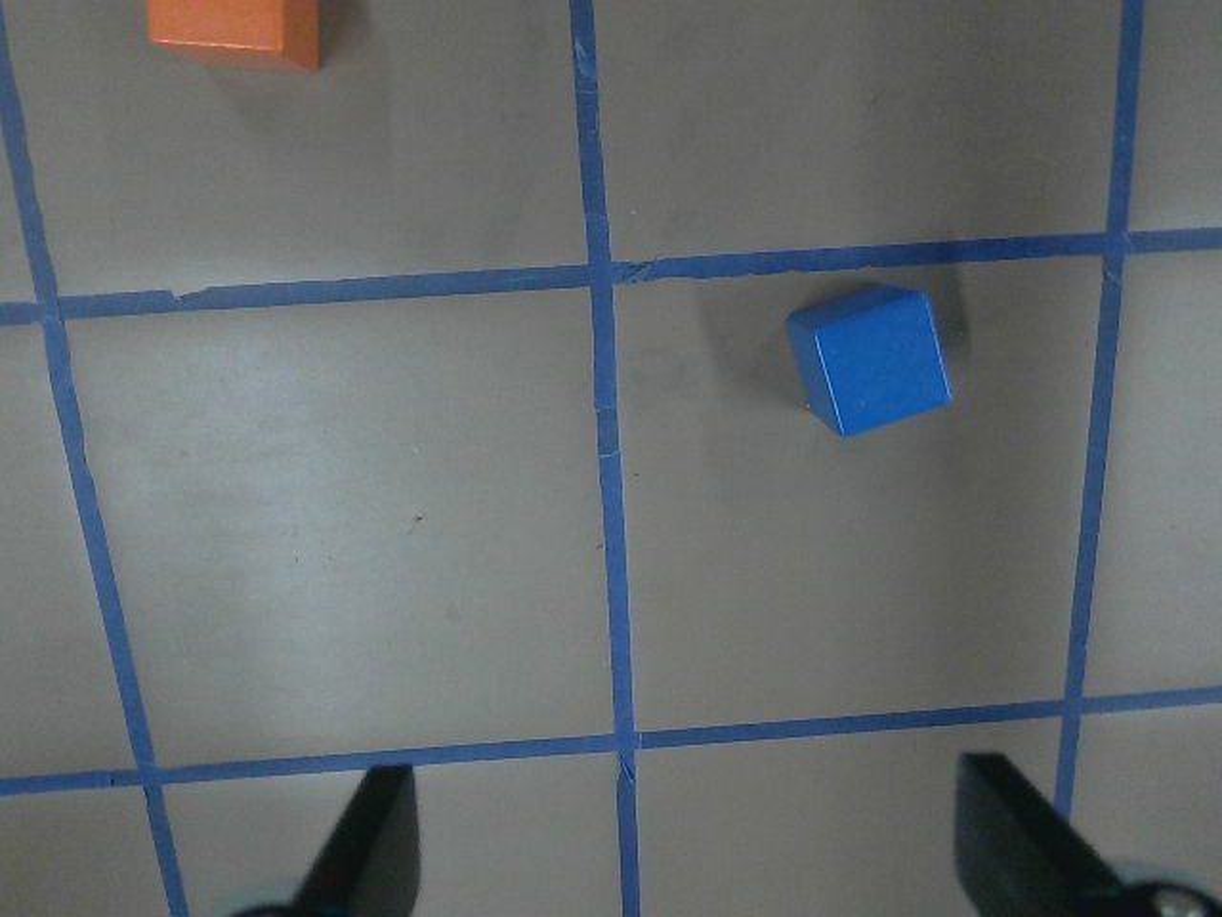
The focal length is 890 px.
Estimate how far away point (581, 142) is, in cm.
38.4
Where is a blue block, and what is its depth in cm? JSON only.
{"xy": [867, 352], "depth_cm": 36.2}
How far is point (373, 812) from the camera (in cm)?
12.7
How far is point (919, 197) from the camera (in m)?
0.396
